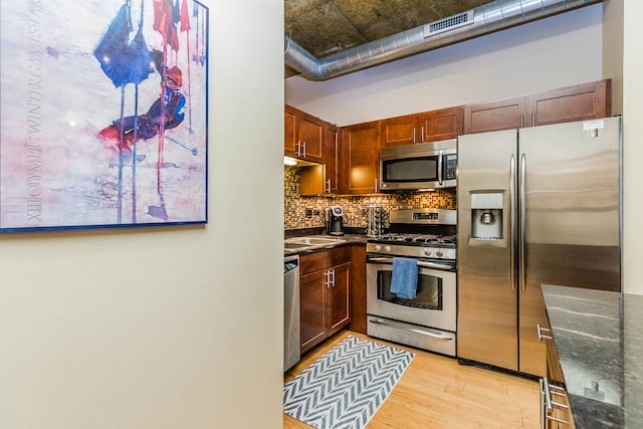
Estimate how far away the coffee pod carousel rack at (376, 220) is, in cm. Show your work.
Opposite edges: (375, 204), (375, 236)
Actual size: about 36.4 cm
Size in the image = 236 - 204 = 32 px
Focal length: about 310 px
Distance from the camera = focal length * actual size / size in the image = 310 * 36.4 / 32 = 352.6 cm
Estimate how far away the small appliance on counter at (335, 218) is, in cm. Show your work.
Opposite edges: (334, 205), (334, 235)
Actual size: about 37.3 cm
Size in the image = 235 - 205 = 30 px
Distance from the camera = focal length * actual size / size in the image = 310 * 37.3 / 30 = 385.4 cm
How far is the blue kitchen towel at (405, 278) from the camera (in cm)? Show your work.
Opposite edges: (406, 258), (403, 299)
Actual size: about 36.6 cm
Size in the image = sqrt((406 - 403)^2 + (299 - 258)^2) = 41 px
Distance from the camera = focal length * actual size / size in the image = 310 * 36.6 / 41 = 276.7 cm
